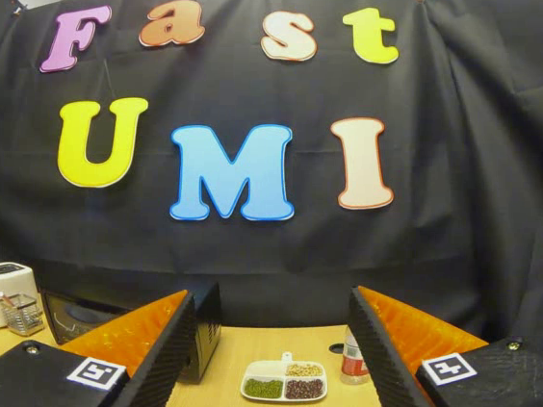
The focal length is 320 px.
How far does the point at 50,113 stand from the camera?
2.619ft

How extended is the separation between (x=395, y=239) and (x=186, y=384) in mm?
656

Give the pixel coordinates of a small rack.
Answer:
(21,314)

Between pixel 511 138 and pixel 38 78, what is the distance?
5.012 ft

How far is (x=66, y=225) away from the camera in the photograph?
80.1cm

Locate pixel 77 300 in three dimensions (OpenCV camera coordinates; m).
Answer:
(-0.359, 0.221, 0.476)

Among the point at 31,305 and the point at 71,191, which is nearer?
the point at 31,305

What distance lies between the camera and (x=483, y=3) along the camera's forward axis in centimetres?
60.3

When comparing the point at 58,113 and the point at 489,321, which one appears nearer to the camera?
the point at 489,321

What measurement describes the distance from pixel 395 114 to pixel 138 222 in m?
0.82

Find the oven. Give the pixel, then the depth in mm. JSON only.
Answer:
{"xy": [74, 314], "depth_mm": 483}

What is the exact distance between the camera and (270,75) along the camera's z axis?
0.84 meters

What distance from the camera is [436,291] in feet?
2.57

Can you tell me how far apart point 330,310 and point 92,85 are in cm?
104.8

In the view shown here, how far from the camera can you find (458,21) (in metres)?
0.73

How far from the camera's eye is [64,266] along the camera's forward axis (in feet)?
2.61

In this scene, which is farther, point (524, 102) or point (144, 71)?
point (144, 71)

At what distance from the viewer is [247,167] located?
2.693 ft

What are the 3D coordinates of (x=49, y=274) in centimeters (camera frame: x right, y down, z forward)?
(-70.6, 28.8, 79.2)
